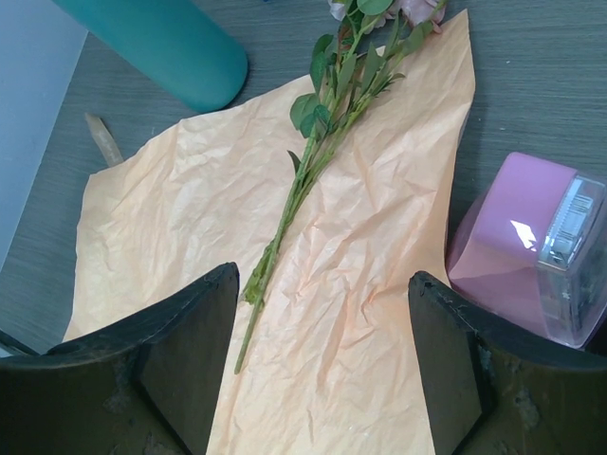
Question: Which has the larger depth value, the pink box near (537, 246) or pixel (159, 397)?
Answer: pink box near (537, 246)

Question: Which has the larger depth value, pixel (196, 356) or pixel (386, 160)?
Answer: pixel (386, 160)

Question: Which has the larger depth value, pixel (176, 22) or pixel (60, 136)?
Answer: pixel (60, 136)

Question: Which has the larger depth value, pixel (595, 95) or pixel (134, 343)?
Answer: pixel (595, 95)

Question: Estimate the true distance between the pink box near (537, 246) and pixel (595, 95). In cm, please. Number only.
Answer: 25.8

